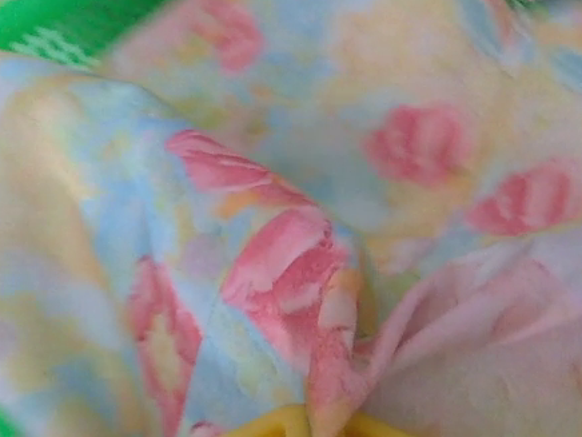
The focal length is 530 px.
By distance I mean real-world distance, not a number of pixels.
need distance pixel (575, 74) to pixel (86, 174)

Approx. 18.2 centimetres.

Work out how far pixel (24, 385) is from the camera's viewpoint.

Approx. 13.6 centimetres.

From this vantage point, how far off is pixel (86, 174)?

Approx. 16.6 centimetres.

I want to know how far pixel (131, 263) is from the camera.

Approx. 15.1 centimetres.

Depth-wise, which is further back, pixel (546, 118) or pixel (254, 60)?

Pixel (254, 60).

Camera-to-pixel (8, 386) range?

Approx. 13.6 centimetres.

